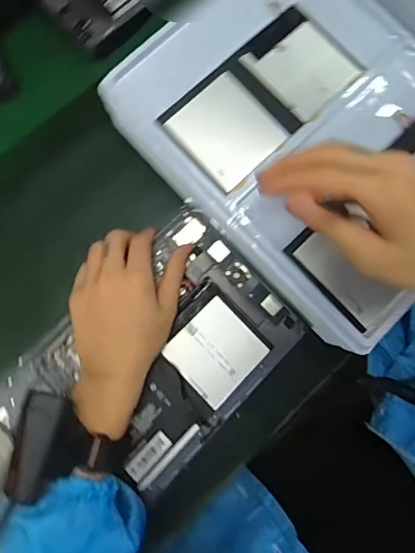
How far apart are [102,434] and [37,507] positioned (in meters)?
0.061

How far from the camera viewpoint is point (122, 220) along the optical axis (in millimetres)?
560

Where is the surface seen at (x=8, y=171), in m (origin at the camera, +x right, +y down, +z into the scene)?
(-0.225, -0.120, 0.515)

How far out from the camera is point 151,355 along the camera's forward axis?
1.374ft

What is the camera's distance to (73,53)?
473mm

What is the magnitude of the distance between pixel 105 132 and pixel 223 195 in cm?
21.3

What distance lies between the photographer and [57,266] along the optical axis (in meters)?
0.553

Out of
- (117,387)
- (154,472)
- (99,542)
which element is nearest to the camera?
(99,542)

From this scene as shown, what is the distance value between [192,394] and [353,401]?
6.78 inches

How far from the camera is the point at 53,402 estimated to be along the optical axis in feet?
1.211

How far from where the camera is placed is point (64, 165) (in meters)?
0.529

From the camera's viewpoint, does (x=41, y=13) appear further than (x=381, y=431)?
Yes

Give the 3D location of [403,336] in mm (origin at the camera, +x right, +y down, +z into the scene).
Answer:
(233, 68, 563)

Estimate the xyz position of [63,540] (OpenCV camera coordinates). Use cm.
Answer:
(-9.8, 17.5, 35.6)

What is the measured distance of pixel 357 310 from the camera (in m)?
0.386

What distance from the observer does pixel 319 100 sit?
387 millimetres

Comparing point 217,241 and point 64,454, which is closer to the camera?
point 64,454

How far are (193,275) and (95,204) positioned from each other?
17.6 cm

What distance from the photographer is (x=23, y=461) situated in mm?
358

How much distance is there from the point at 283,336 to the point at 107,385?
166mm

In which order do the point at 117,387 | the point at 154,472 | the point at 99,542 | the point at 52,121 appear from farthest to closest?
1. the point at 52,121
2. the point at 154,472
3. the point at 117,387
4. the point at 99,542

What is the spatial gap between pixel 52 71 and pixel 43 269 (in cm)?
22.6

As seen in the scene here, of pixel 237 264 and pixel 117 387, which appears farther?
pixel 237 264
